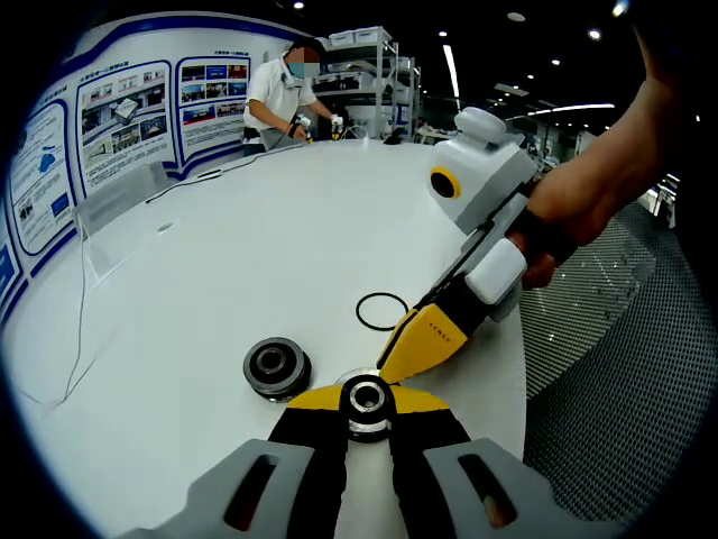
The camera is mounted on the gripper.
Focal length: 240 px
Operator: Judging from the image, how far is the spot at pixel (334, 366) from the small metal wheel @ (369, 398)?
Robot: around 4.1 cm
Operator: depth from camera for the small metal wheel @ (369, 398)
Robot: around 12.1 cm
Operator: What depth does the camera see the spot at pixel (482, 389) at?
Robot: around 13.6 cm
